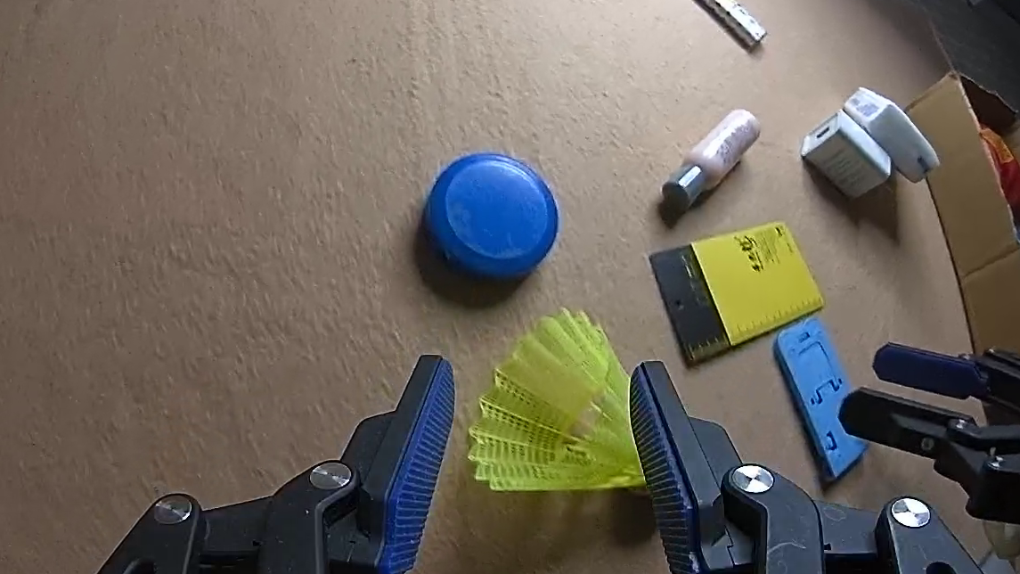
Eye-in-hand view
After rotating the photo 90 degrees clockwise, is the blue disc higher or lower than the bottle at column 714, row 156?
Higher

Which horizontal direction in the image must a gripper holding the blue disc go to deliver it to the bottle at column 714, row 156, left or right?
Right

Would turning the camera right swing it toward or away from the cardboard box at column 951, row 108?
Toward

